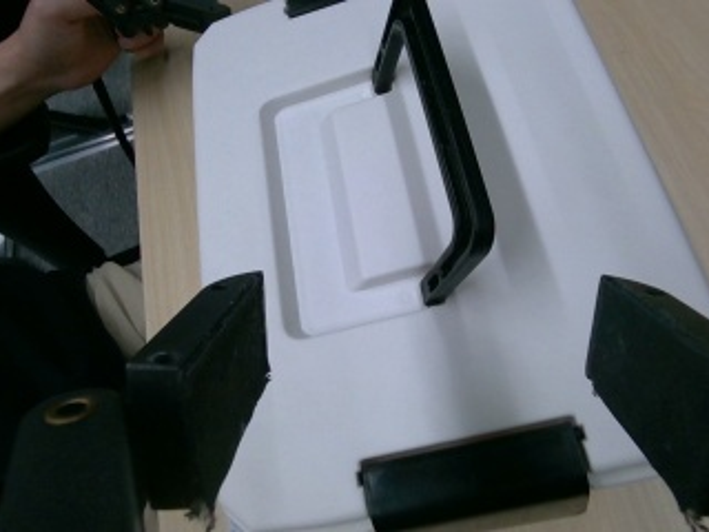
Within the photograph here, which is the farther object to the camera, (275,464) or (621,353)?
(275,464)

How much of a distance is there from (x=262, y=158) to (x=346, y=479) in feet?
0.434

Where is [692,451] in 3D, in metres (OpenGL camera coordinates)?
(0.050, -0.027, -0.068)

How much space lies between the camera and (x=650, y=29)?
0.342 metres

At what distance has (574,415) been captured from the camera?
0.473 feet

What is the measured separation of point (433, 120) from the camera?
5.89 inches

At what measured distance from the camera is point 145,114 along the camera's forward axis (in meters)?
0.443

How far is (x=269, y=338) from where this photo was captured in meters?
0.178

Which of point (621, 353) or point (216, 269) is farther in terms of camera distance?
point (216, 269)

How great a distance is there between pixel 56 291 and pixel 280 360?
38.4 cm

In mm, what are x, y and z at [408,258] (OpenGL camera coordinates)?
(20, 3, -176)

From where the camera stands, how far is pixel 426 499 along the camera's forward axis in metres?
0.147

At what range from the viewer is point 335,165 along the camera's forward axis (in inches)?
7.98

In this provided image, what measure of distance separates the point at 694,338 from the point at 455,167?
0.085 metres

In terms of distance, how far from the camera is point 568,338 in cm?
15.2

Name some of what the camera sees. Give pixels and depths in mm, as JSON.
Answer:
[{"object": "handle", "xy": [453, 167], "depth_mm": 142}]

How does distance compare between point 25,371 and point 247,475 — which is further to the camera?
point 25,371

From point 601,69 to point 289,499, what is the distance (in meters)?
0.193
